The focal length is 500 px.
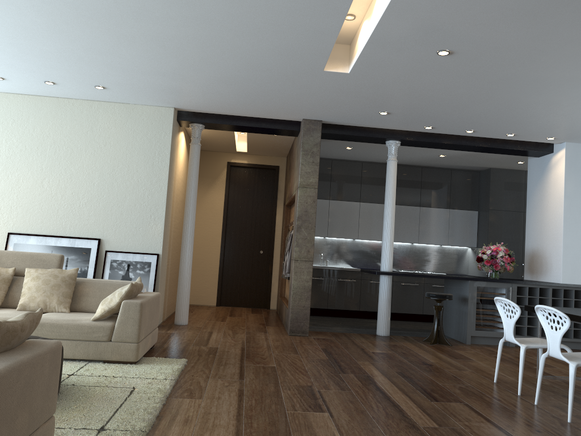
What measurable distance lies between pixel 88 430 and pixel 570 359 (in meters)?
3.50

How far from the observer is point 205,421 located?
3.23 metres

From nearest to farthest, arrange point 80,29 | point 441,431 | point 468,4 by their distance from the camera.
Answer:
1. point 441,431
2. point 468,4
3. point 80,29

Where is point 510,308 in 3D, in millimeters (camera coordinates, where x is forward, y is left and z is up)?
(4656, -2040, -837)

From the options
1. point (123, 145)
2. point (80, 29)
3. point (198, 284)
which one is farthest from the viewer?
point (198, 284)

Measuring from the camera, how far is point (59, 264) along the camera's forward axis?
5.21 m

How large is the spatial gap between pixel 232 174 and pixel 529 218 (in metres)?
5.39

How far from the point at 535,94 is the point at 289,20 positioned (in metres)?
2.99

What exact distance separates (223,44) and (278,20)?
77 cm

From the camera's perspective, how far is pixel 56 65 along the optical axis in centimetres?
552

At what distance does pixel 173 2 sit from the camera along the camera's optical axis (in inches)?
154

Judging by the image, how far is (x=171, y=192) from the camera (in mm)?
7145

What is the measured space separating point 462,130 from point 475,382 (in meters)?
3.70

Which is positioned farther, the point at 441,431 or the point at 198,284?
the point at 198,284

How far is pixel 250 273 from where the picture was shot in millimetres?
9832

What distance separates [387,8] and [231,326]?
4.99m

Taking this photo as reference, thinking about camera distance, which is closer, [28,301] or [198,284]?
[28,301]

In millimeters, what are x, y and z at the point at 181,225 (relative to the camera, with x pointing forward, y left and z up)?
(8458, 1836, -119)

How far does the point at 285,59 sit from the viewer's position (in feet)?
16.1

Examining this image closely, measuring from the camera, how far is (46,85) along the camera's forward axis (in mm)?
6289

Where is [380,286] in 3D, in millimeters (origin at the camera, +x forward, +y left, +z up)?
(7450, -1340, -1012)

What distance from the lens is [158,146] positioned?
22.5 ft

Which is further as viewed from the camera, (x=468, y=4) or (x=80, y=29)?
(x=80, y=29)
